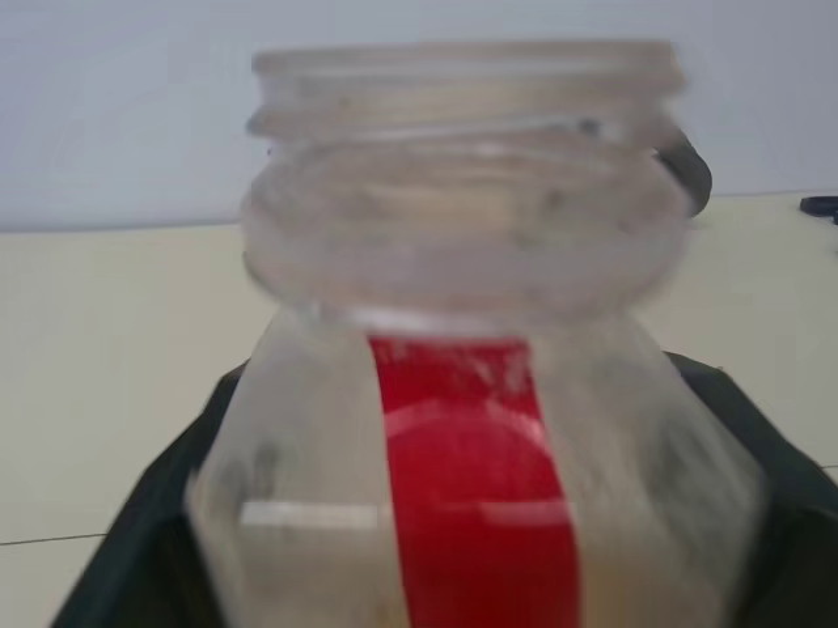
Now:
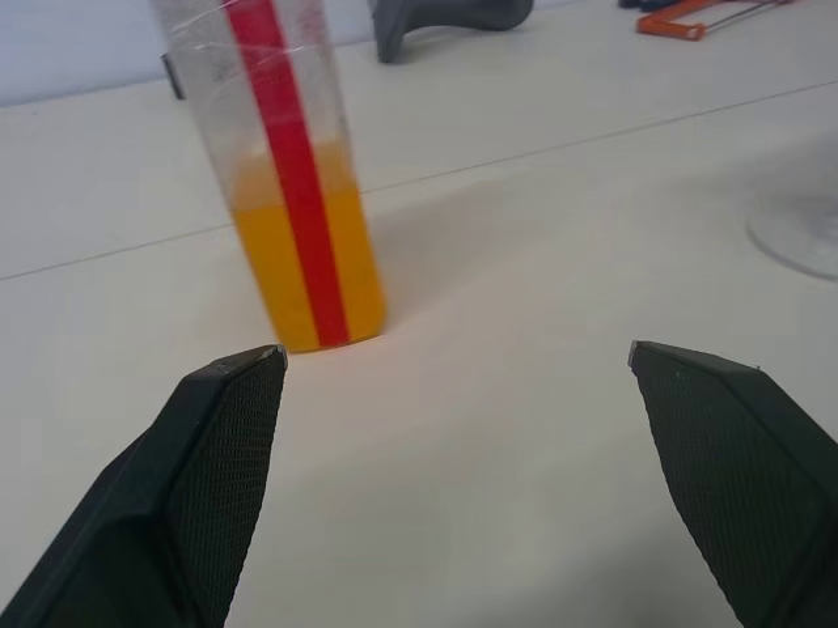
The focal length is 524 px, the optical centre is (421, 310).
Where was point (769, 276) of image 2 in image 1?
out of view
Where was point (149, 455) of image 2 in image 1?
on the gripper
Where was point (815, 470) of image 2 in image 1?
on the gripper
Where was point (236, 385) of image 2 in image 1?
on the gripper
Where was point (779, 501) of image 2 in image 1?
on the gripper
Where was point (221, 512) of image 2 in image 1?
on the gripper
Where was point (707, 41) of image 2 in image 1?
out of view
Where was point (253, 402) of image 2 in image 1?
on the gripper
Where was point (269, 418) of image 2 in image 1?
on the gripper
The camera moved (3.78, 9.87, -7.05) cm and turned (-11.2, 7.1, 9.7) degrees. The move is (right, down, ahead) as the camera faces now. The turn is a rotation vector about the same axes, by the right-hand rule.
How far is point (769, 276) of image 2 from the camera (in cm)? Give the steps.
Same point in image 1: out of view, so can't triangulate
Depth ≈ 19.1 cm
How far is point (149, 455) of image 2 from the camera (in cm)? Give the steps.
Same point in image 1: it moves with the camera, so can't triangulate
Depth ≈ 6.2 cm
